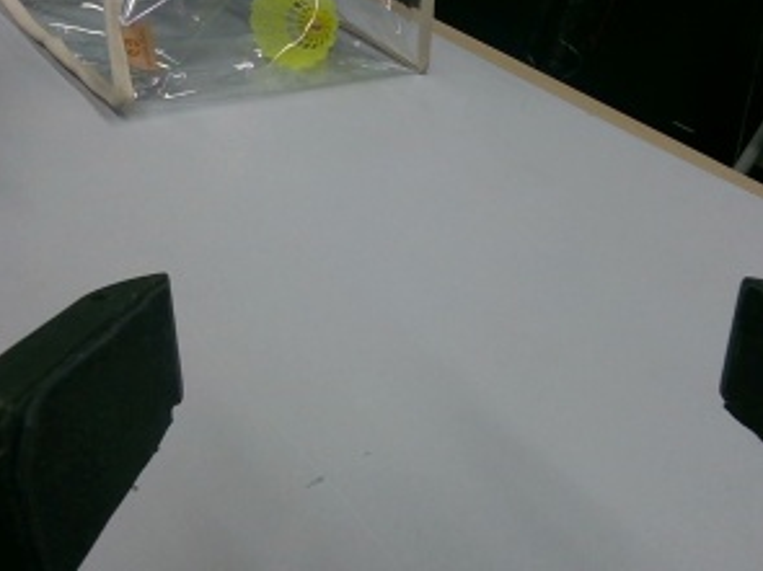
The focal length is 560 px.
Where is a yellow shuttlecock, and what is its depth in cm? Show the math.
Pixel: (296, 21)
Edges: (252, 21), (337, 21)
Size in pixels = 337 - 252 = 85 px
Physical size ≈ 6.3 cm
Distance = focal length × physical size / size in pixels = 560 × 6.3 / 85 = 41.5 cm
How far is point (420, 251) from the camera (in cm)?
27.7
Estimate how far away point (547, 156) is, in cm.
38.8
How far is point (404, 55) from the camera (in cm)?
46.6
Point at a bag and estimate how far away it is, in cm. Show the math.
Pixel: (171, 24)
Edges: (24, 31), (430, 31)
Size in pixels = 430 - 24 = 406 px
Physical size ≈ 28.5 cm
Distance = focal length × physical size / size in pixels = 560 × 28.5 / 406 = 39.3 cm
